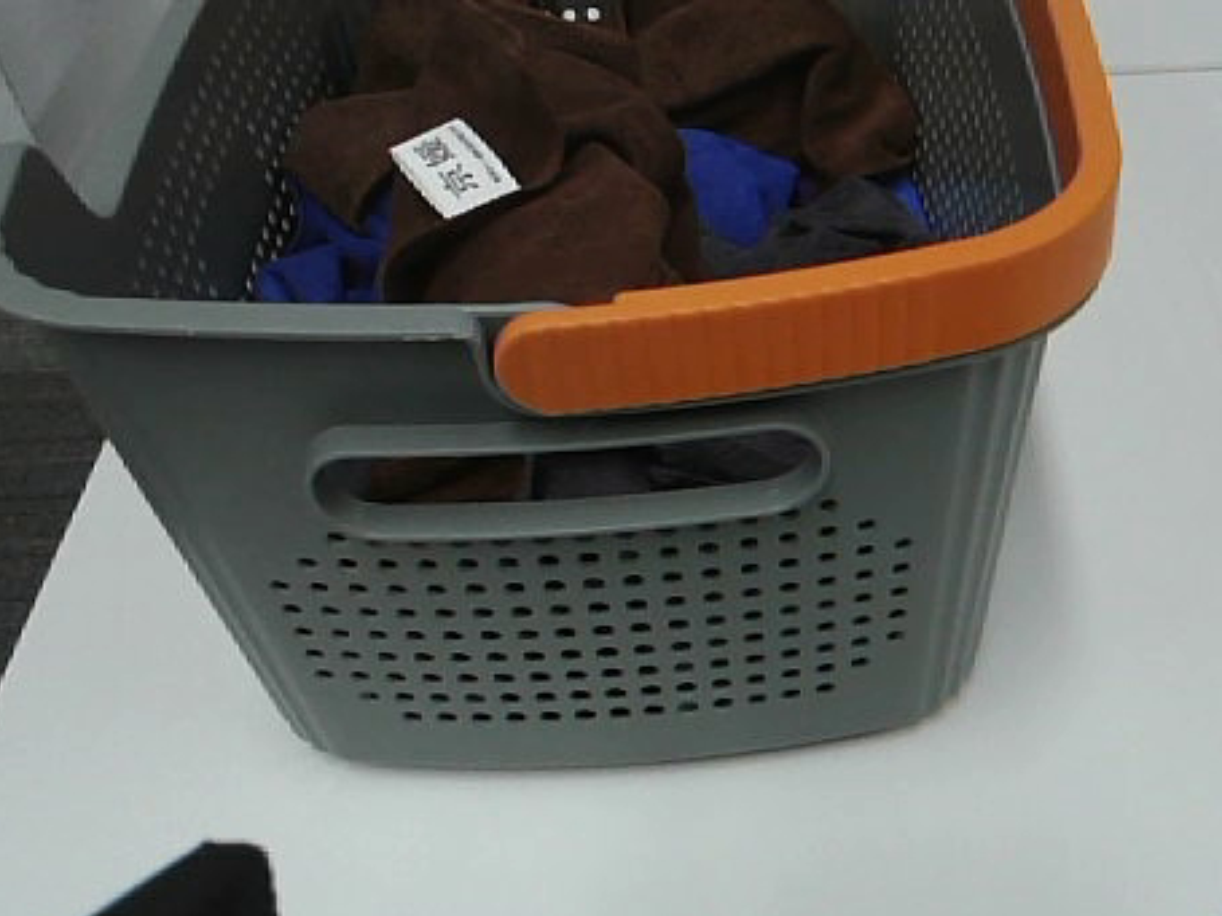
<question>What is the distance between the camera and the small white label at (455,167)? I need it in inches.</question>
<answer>Its depth is about 16.3 inches.</answer>
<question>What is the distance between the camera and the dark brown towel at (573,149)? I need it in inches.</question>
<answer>Its depth is about 17.2 inches.</answer>
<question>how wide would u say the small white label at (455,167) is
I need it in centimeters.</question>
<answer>Around 2.8 centimeters across.</answer>
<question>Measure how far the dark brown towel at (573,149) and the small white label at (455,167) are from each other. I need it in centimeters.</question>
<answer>Estimated: 4.3 centimeters.</answer>
